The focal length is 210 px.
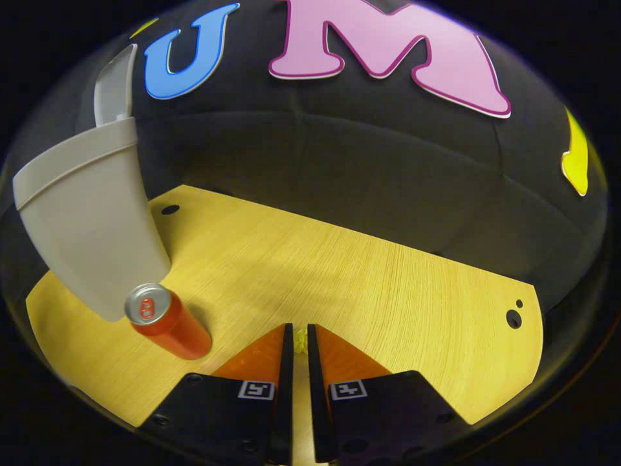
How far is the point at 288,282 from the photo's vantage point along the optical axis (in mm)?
299

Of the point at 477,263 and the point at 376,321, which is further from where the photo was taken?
the point at 477,263

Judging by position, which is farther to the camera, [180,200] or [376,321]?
[180,200]

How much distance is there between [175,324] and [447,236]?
0.434m

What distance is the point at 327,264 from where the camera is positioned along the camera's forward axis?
1.105ft

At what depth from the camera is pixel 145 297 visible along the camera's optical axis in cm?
13.3

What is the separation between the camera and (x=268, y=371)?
72 millimetres

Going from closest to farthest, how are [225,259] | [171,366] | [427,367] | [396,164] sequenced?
[171,366] → [427,367] → [396,164] → [225,259]

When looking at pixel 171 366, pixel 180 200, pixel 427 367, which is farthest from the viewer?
pixel 180 200

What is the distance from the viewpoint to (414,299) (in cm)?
27.7

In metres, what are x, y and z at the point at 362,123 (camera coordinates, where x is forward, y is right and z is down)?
(0.259, 0.078, -0.182)

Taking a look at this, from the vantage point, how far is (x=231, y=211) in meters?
0.456

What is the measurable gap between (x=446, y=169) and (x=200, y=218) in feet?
1.625

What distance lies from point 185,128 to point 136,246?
346mm

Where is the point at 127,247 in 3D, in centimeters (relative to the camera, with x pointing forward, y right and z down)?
(20.2, -25.2, 2.0)

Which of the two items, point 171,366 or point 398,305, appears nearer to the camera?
point 171,366

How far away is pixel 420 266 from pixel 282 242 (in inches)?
10.45

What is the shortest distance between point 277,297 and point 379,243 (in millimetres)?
235

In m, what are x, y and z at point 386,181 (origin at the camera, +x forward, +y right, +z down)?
(0.314, 0.125, -0.096)

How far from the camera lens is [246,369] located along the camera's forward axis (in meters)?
0.072

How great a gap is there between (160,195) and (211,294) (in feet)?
1.507

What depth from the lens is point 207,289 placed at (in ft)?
0.887

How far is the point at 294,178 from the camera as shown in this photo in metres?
0.390
